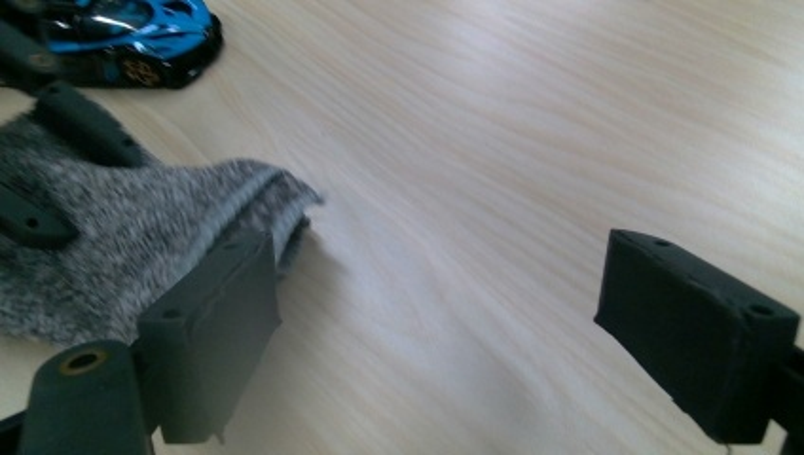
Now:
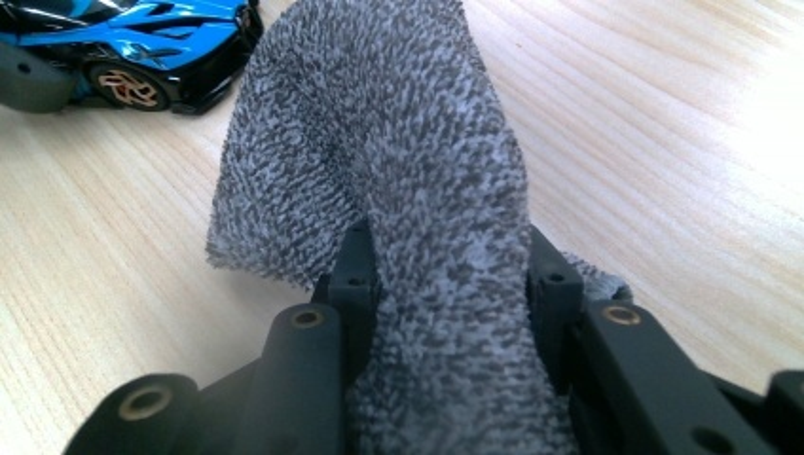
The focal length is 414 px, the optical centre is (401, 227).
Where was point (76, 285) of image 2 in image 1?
hidden
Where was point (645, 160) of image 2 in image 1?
[411, 115]
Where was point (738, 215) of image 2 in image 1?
[460, 142]
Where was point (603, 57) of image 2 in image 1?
[402, 61]
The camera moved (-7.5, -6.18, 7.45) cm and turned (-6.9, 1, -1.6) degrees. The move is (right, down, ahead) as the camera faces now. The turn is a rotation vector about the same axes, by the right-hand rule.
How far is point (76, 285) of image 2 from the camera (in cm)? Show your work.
Same point in image 1: hidden, so can't triangulate
Depth by eye ≈ 11.7 cm
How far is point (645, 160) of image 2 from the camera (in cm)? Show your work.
Same point in image 1: (411, 115)
Lens distortion: small
With the camera's turn undone = (411, 115) rotated by (6.9, -1, 1.6) degrees = (408, 60)
Parallax in x = 408 - 645 = -237 px
Pixels from centre = 408 - 401 = 7 px
Depth = (focal length · move right - pixels from centre · move ahead) / parallax = (414 · (-7.5) - 7 · 7.45) / (-237) = (-3105 - 52.15) / (-237) = -3157.15 / (-237) = 13.3 cm
